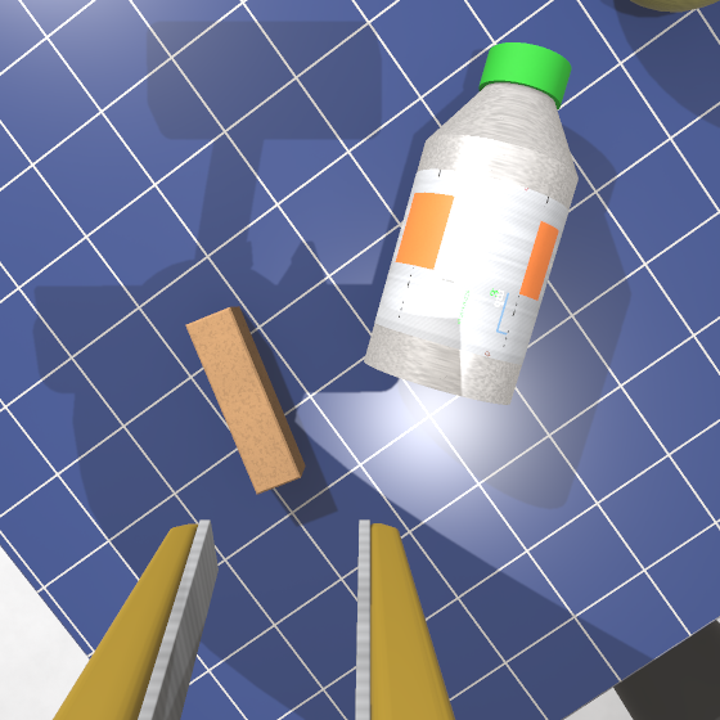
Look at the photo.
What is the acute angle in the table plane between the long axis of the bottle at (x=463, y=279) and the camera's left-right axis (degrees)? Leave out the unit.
74
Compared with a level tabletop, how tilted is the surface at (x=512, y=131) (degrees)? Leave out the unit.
33
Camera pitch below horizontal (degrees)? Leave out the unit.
85
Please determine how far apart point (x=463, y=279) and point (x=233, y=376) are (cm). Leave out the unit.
9.8
